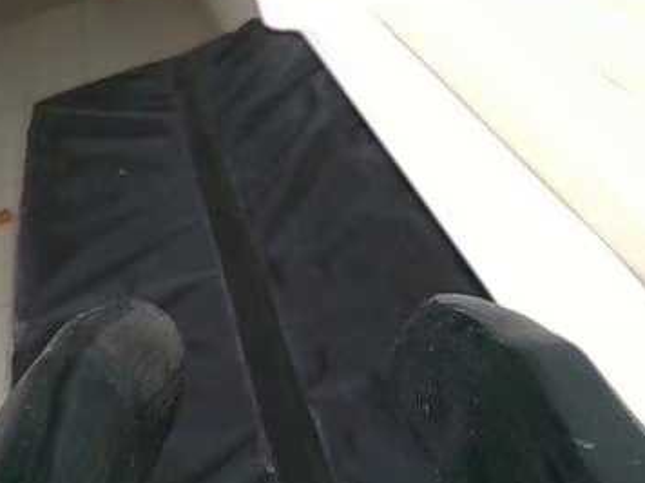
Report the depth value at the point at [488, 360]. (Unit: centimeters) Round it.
8 centimeters
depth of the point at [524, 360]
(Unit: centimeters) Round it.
8 centimeters
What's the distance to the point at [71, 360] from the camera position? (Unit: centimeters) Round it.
7 centimeters
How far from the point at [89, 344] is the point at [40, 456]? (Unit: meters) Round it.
0.02 meters
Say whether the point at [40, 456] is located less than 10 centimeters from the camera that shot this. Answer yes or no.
yes
